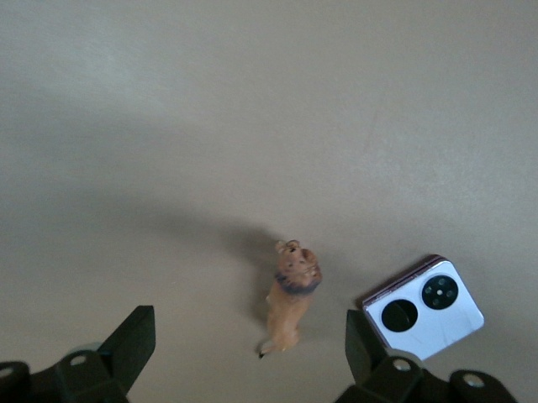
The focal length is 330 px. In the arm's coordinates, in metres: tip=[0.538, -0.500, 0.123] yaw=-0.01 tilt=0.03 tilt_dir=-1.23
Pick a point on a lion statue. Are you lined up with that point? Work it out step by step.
Lion statue: pixel (290, 297)
Going straight down, the gripper lands at: (258, 259)
Gap right in the image ≈ 0.024 m
Gap up in the image ≈ -0.015 m
Image right, in the arm's axes = (cos(yaw), sin(yaw)) = (cos(-0.01), sin(-0.01)) = (1.000, -0.010)
Image up, in the arm's axes = (-sin(yaw), cos(yaw)) = (0.010, 1.000)
Move = gap right * image right + gap up * image up = 0.024 * (1.000, -0.010) + (-0.015) * (0.010, 1.000) = (0.024, -0.015) m
Goal = tip + move = (0.538, -0.500) + (0.024, -0.015) = (0.562, -0.515) m
Distance to move = sqrt(0.024^2 + (-0.015)^2) = 0.028 m
Lined up (within 0.02 m)? 0.028 >= 0.02, so no
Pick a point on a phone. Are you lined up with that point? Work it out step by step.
Phone: pixel (424, 306)
Going straight down, the gripper lands at: (258, 259)
Gap right in the image ≈ 0.144 m
Gap up in the image ≈ -0.044 m
Image right, in the arm's axes = (cos(yaw), sin(yaw)) = (cos(-0.01), sin(-0.01)) = (1.000, -0.010)
Image up, in the arm's axes = (-sin(yaw), cos(yaw)) = (0.010, 1.000)
Move = gap right * image right + gap up * image up = 0.144 * (1.000, -0.010) + (-0.044) * (0.010, 1.000) = (0.144, -0.045) m
Goal = tip + move = (0.538, -0.500) + (0.144, -0.045) = (0.682, -0.545) m
Distance to move = sqrt(0.144^2 + (-0.045)^2) = 0.151 m
Lined up (within 0.02 m)? 0.151 >= 0.02, so no
